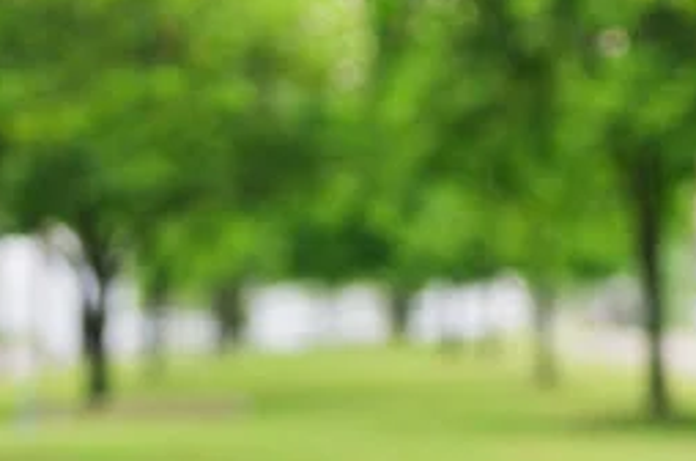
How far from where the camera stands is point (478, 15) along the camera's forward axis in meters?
20.6

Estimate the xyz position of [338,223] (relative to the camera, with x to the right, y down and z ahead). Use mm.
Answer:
(-235, -162, 44122)

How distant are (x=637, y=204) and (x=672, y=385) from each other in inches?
462

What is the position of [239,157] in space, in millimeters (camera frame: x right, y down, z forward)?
(-1748, -1169, 29401)

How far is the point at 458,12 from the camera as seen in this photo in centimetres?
2125

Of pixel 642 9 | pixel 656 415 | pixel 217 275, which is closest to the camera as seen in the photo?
pixel 642 9

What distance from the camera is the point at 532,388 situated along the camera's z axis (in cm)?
3630

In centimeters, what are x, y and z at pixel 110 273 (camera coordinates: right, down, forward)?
(-429, 77, 3279)

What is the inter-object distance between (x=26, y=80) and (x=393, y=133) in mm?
9795

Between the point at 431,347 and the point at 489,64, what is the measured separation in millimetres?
52510

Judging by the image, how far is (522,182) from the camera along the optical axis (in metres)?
23.9

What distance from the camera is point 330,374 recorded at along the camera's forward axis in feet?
144

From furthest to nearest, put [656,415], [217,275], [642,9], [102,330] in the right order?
[217,275], [102,330], [656,415], [642,9]

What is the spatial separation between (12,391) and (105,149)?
13.0 m

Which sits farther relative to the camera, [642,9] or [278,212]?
[278,212]

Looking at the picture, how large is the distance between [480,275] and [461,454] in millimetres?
30879

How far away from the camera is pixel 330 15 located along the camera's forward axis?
94.1 feet

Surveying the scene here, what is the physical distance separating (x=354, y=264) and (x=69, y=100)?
31446 mm

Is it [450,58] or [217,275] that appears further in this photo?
[217,275]

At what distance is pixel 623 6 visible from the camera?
1981 cm

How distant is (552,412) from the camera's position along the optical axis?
27709mm

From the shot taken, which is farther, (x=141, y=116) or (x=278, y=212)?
(x=278, y=212)

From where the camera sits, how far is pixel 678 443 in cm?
2159
